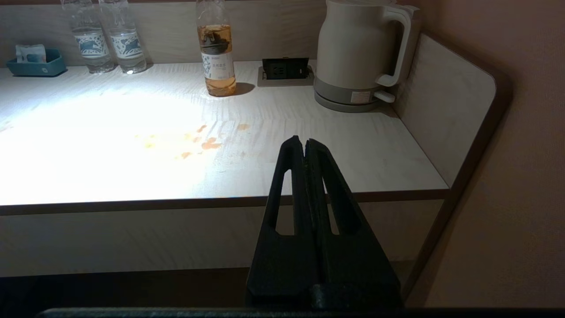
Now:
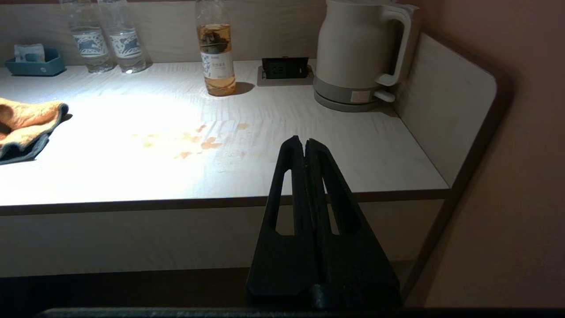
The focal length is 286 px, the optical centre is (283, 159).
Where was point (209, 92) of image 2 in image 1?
[209, 93]
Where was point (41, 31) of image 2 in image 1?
[42, 32]
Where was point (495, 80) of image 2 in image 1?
[494, 80]
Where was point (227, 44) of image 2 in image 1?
[227, 45]
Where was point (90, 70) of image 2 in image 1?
[91, 71]
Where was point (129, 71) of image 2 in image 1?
[130, 72]
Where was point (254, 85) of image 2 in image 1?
[254, 85]
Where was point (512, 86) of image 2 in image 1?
[511, 87]
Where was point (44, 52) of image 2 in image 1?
[46, 53]
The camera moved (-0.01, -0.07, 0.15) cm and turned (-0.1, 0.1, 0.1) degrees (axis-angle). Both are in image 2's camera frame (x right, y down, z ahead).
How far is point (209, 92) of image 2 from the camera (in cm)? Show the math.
Same point in image 1: (209, 93)
Lens distortion: small
With the camera's turn undone = (209, 93) rotated by (0.1, -0.1, -0.1) degrees = (208, 93)
Disparity in x = 208 − 209 = -1 px, too small to triangulate
Estimated depth ≈ 61.1 cm
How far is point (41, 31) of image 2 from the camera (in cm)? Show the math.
Same point in image 1: (42, 32)
Lens distortion: small
With the camera's turn undone = (42, 32) rotated by (0.1, -0.1, -0.1) degrees = (41, 32)
Disparity in y = 32 − 31 = 1 px, too small to triangulate
Estimated depth ≈ 71.2 cm
